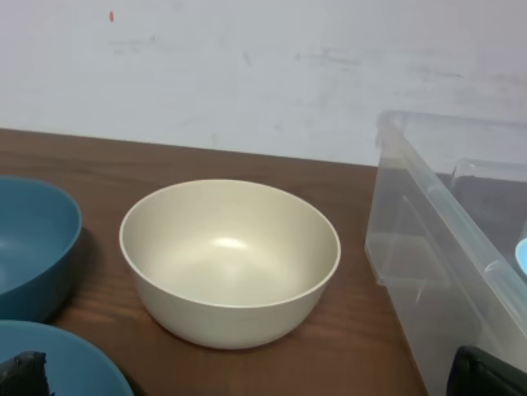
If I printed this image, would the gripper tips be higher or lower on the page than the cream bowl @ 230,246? lower
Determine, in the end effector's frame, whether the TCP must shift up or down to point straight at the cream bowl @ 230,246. down
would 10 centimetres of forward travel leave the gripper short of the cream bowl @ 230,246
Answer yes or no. yes
